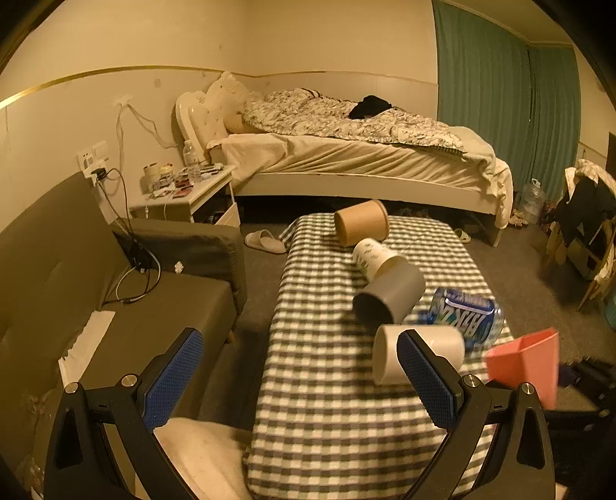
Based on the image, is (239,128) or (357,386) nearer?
(357,386)

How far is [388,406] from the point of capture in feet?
0.744

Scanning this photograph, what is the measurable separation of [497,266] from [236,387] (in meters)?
1.608

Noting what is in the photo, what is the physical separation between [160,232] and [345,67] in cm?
253.9

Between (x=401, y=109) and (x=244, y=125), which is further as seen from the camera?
(x=401, y=109)

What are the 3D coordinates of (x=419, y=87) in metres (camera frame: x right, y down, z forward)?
(1.351, -1.970, 1.844)

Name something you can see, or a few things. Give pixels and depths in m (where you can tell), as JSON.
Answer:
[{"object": "nightstand", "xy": [192, 194], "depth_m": 0.900}, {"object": "sofa", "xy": [76, 269]}, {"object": "bottle", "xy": [466, 314], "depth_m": 0.249}, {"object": "bed", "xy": [358, 154], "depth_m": 1.161}]

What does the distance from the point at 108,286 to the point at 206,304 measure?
0.444 meters

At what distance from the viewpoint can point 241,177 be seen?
1292 millimetres

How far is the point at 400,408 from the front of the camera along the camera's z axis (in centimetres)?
22.3

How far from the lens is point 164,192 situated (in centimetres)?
90.8

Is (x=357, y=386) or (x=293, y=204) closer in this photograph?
(x=357, y=386)

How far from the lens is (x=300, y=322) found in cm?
33.3

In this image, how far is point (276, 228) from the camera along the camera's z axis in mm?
1511

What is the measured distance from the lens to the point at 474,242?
4.420 ft

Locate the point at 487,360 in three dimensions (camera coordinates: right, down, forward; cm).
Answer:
(27.6, 14.3, 24.4)

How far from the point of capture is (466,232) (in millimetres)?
1403

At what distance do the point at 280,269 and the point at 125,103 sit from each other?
1.187m
